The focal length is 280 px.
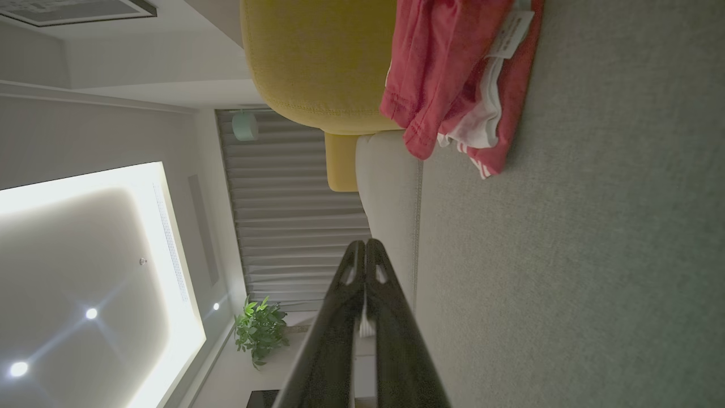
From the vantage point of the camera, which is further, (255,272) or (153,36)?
(255,272)

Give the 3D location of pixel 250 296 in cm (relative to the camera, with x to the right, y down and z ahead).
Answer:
(-174.4, 108.2, 430.9)

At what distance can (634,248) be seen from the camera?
110mm

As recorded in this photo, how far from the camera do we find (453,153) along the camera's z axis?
10.86 inches

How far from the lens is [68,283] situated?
6.251 feet

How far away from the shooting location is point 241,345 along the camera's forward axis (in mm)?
3515

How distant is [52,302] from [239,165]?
245.9 cm

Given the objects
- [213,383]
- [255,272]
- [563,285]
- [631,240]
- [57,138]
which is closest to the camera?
[631,240]

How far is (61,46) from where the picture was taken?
150.7 cm

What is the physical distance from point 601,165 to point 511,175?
6.2cm

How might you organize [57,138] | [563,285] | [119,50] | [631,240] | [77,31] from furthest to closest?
[57,138] > [119,50] > [77,31] > [563,285] > [631,240]

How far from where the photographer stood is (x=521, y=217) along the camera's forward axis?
0.17 metres

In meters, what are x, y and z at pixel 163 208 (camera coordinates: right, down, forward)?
(-2.094, -0.194, 2.896)

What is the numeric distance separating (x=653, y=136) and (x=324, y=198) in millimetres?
3901

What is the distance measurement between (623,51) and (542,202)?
0.08 metres

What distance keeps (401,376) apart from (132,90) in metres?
2.54

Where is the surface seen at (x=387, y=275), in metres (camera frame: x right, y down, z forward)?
(0.007, 0.015, 0.086)

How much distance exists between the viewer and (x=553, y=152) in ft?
0.48

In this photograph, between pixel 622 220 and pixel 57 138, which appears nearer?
pixel 622 220

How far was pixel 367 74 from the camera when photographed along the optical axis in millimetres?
484

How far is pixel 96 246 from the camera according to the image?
7.064 ft

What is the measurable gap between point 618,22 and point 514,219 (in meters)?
0.11

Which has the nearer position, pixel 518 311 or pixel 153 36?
pixel 518 311
